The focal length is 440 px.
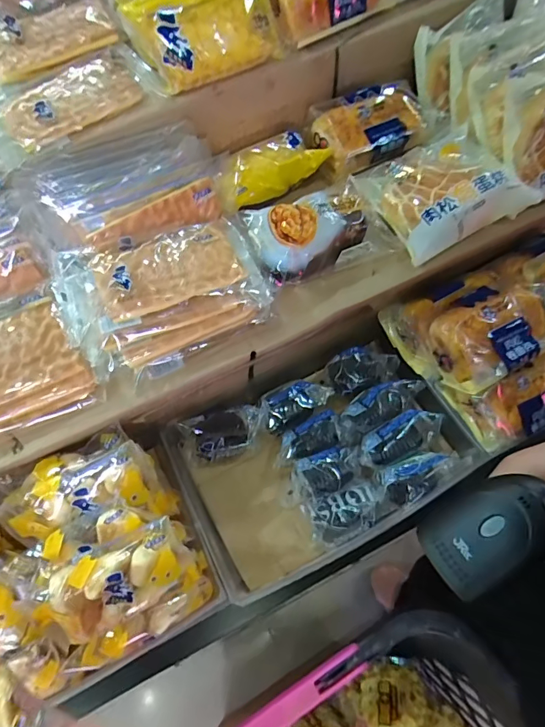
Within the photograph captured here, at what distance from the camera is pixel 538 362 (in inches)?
18.14

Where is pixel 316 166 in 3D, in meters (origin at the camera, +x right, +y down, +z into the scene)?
(0.049, -0.216, 0.485)

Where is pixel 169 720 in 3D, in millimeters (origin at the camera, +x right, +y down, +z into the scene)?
(-298, 1029, 1278)

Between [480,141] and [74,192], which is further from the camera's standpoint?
[480,141]

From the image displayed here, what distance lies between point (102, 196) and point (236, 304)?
0.532 ft

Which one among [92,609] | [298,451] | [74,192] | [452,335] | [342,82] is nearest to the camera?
[92,609]

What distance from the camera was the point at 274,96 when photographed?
0.473 meters

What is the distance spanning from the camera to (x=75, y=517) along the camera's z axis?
38.8 centimetres

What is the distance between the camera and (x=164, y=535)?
1.212ft

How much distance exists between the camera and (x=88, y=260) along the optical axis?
400 mm

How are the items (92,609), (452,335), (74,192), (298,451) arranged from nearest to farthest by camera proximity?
(92,609) → (74,192) → (452,335) → (298,451)

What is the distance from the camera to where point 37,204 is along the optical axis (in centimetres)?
39.2

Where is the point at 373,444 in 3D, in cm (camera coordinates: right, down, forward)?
(10.9, 8.7, 47.6)

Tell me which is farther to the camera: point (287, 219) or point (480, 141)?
point (480, 141)

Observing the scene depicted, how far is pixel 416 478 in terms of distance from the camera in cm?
45.7

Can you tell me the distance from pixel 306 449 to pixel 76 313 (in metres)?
0.273

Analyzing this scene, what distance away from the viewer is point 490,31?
0.461m

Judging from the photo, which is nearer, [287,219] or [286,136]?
[287,219]

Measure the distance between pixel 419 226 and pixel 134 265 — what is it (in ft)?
0.897

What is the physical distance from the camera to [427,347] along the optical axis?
0.483 meters

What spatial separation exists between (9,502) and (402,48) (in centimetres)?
61.2

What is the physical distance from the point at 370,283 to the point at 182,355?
0.197 meters

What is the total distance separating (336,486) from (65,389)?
286 millimetres
